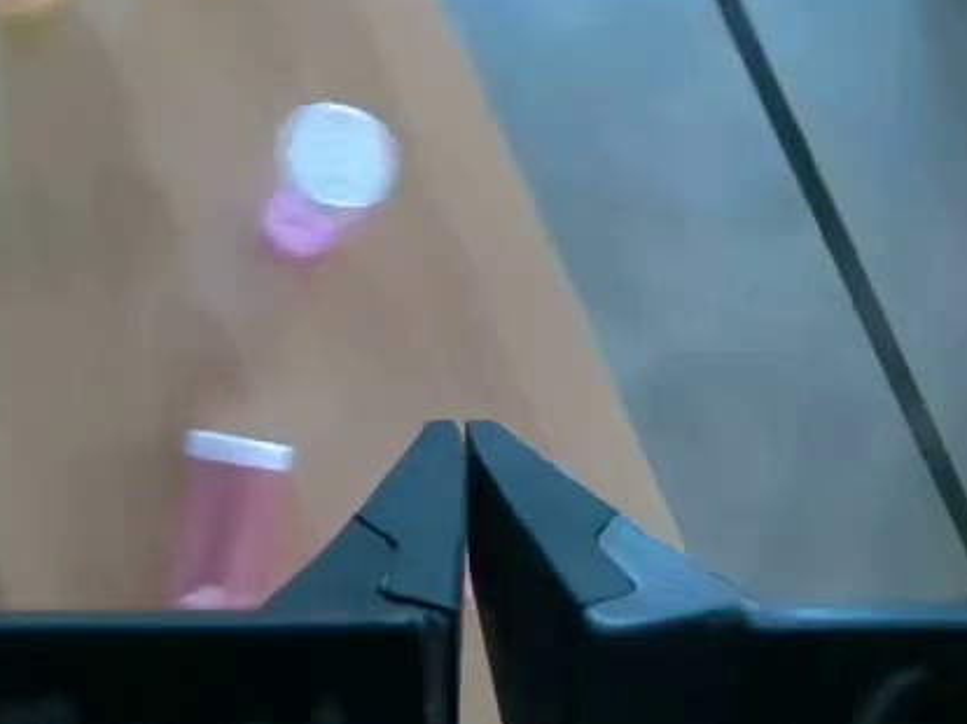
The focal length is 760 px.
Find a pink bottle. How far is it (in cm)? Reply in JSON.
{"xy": [237, 468], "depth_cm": 21.9}
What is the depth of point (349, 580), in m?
0.062
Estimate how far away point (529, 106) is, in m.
1.457
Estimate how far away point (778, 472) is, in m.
1.509
